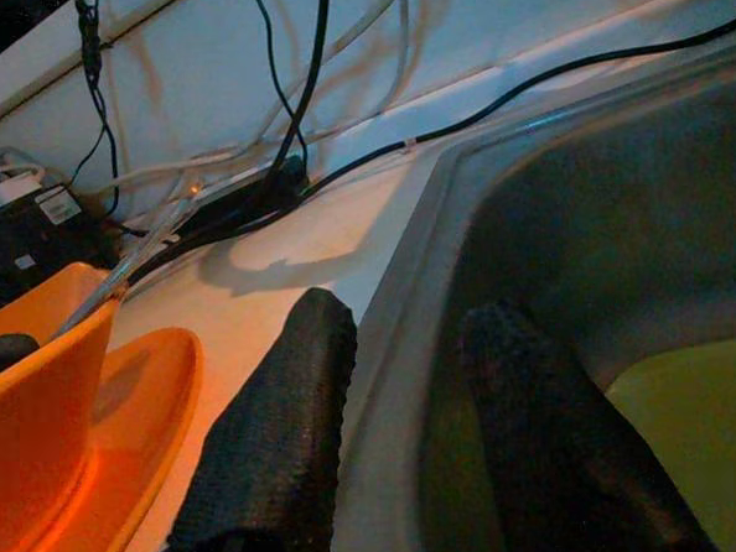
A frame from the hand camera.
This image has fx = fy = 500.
Given pixel column 532, row 144 and pixel column 532, row 62, return the one farther from the camera.
(A) pixel column 532, row 144
(B) pixel column 532, row 62
=> B
Find the distance between pixel column 89, row 454 and the camera.
(A) 161 millimetres
(B) 227 millimetres
(C) 322 millimetres
=> B
distance from camera to pixel column 119, row 102?
(A) 519 millimetres
(B) 292 millimetres
=> A
How far is pixel column 433, row 113 from where the picture was taken?
(A) 795 millimetres
(B) 422 millimetres
=> B
Work out how far pixel column 664, row 99 is from the camera's viewpoint.
(A) 275 millimetres
(B) 188 millimetres
=> A
